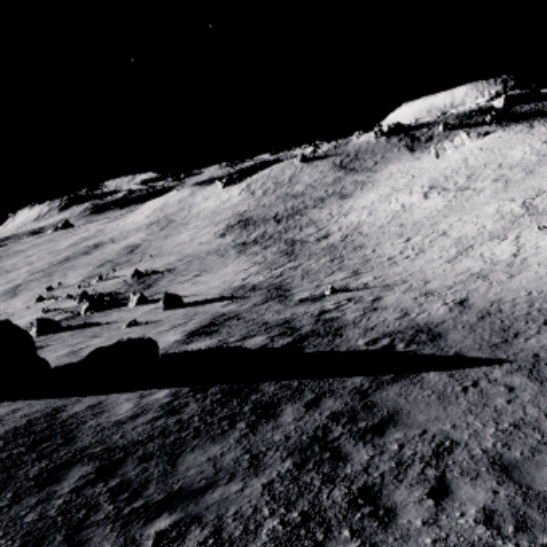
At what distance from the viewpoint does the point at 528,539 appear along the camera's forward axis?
22.1 ft

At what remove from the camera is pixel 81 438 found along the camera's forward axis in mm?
11879

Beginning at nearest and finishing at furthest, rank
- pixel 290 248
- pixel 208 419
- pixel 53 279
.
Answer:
pixel 208 419
pixel 290 248
pixel 53 279

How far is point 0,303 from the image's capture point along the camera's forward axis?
2786 inches

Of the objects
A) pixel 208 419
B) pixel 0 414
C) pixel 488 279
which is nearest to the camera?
pixel 208 419

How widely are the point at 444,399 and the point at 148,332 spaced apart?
1721 centimetres

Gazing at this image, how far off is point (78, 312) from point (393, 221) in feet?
99.9

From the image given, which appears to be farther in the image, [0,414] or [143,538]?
[0,414]

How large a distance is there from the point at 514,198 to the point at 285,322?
2853 cm

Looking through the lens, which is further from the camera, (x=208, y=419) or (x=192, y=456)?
(x=208, y=419)

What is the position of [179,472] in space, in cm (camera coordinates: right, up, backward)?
(-159, -334, -977)

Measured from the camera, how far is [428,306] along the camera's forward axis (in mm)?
18842

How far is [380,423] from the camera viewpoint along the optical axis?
10.4m

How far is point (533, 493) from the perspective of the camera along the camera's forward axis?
24.9 feet

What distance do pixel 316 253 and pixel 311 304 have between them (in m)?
23.4

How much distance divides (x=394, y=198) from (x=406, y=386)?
5391cm

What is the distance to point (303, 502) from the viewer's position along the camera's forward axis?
8.29 meters

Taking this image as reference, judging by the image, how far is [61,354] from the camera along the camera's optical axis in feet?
77.8

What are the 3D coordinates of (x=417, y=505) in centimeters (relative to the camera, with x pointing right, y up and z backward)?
(204, -316, -775)

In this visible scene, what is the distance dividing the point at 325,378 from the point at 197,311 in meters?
18.0

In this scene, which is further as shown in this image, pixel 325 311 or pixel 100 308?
pixel 100 308

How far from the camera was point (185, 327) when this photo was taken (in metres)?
24.5

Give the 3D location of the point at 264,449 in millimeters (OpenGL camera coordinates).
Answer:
(-124, -3105, -10094)
